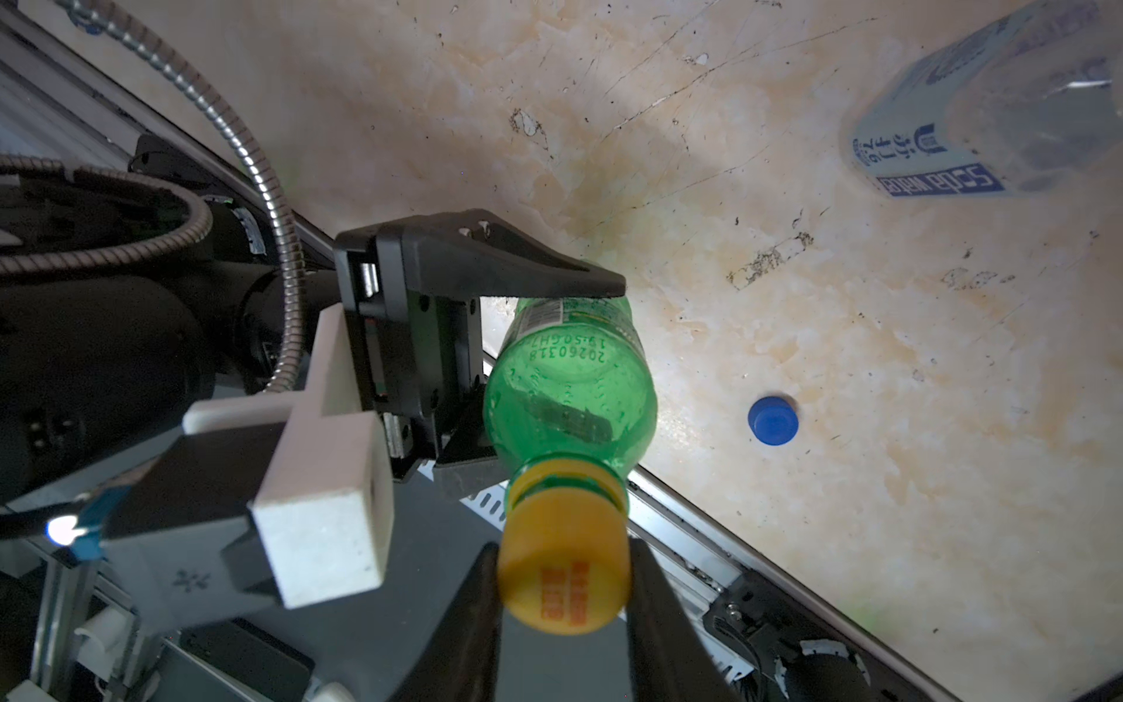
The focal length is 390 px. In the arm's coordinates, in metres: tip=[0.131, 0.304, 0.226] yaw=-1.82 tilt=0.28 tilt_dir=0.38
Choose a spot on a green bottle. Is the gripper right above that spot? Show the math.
Green bottle: pixel (571, 403)
Where the gripper would land: (567, 569)
Gap right in the picture ≈ -0.004 m
Gap up in the picture ≈ 0.029 m
Picture right, in the arm's axes = (cos(yaw), sin(yaw)) = (cos(-1.82), sin(-1.82)) = (-0.247, -0.969)
Picture up, in the arm's axes = (-sin(yaw), cos(yaw)) = (0.969, -0.247)
Move = gap right × picture right + gap up × picture up = -0.004 × (-0.247, -0.969) + 0.029 × (0.969, -0.247) = (0.029, -0.003) m
New position = tip + move = (0.131, 0.304) + (0.029, -0.003) = (0.160, 0.301) m
Length of the move = √(0.029² + (-0.003)²) = 0.029 m
Lined up (within 0.02 m)? 0.029 ≥ 0.02, so no
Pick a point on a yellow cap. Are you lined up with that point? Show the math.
Yellow cap: pixel (563, 566)
Where the gripper would land: (567, 569)
Gap right in the picture ≈ 0.001 m
Gap up in the picture ≈ 0.015 m
Picture right, in the arm's axes = (cos(yaw), sin(yaw)) = (cos(-1.82), sin(-1.82)) = (-0.247, -0.969)
Picture up, in the arm's axes = (-sin(yaw), cos(yaw)) = (0.969, -0.247)
Move = gap right × picture right + gap up × picture up = 0.001 × (-0.247, -0.969) + 0.015 × (0.969, -0.247) = (0.014, -0.005) m
New position = tip + move = (0.131, 0.304) + (0.014, -0.005) = (0.145, 0.299) m
Length of the move = √(0.014² + (-0.005)²) = 0.015 m
Lined up (within 0.02 m)? 0.015 < 0.02, so yes
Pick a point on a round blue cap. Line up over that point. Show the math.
Round blue cap: pixel (774, 422)
Where the gripper would land: (567, 569)
Gap right in the picture ≈ 0.118 m
Gap up in the picture ≈ -0.046 m (measured in the arm's xy plane; from this camera angle, the point appears above the landing spot)
Picture right, in the arm's axes = (cos(yaw), sin(yaw)) = (cos(-1.82), sin(-1.82)) = (-0.247, -0.969)
Picture up, in the arm's axes = (-sin(yaw), cos(yaw)) = (0.969, -0.247)
Move = gap right × picture right + gap up × picture up = 0.118 × (-0.247, -0.969) + (-0.046) × (0.969, -0.247) = (-0.074, -0.103) m
New position = tip + move = (0.131, 0.304) + (-0.074, -0.103) = (0.057, 0.201) m
Length of the move = √((-0.074)² + (-0.103)²) = 0.127 m
Lined up before the move (within 0.02 m)? 0.127 ≥ 0.02, so no
